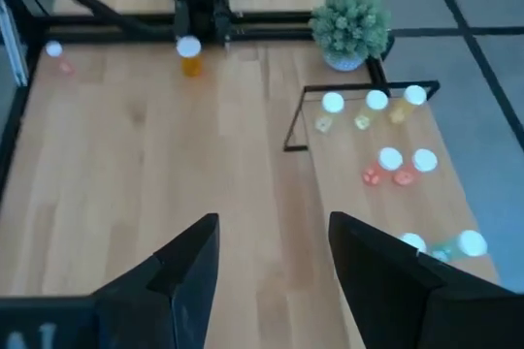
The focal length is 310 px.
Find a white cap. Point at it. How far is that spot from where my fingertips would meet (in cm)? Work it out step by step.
Where the fingertips would meet: at (276, 224), depth ≈ 10.9 cm
White cap: at (424, 158), depth ≈ 36.3 cm
Ahead = object depth - fingertip depth = 36.3 - 10.9 = 25.4 cm
Right of the fingertips ≈ 19.9 cm
Down from the fingertips ≈ -3.4 cm
Total distance = √(ahead² + right² + down²) = √(25.4² + 19.9² + (-3.4)²) = 32.4 cm
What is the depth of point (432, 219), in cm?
39.8
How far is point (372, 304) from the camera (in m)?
0.08
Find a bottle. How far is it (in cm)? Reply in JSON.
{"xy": [376, 100], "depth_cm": 39.8}
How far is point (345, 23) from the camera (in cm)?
56.9
